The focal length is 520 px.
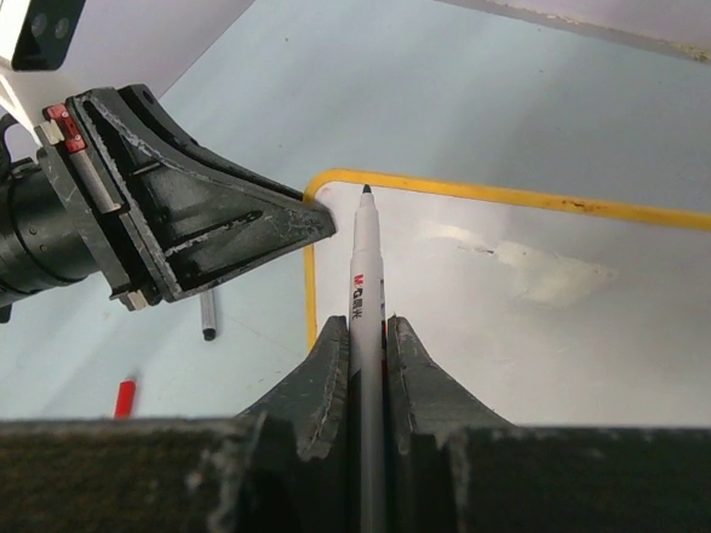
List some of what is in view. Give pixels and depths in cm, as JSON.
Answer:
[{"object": "green-tipped marker", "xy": [361, 280], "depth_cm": 13.6}]

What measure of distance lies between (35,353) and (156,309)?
128 millimetres

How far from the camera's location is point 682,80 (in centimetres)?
42.4

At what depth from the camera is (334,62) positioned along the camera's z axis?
1.840ft

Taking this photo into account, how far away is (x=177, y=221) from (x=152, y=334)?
0.25m

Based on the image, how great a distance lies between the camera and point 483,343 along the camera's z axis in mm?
247

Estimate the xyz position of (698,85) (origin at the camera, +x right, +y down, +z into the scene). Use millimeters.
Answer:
(284, -150, 418)

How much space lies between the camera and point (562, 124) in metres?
0.44

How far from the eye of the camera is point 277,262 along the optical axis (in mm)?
459

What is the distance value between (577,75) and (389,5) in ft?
0.77

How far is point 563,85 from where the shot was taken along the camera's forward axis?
45.9 centimetres

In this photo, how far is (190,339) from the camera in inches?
17.63

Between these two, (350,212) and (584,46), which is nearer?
(350,212)

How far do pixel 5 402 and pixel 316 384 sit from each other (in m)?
0.50

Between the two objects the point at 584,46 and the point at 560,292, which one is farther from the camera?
the point at 584,46

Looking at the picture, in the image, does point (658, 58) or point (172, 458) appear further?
point (658, 58)

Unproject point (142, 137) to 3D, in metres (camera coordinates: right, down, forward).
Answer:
(-0.093, -0.057, 0.231)

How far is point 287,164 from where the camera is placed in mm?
510
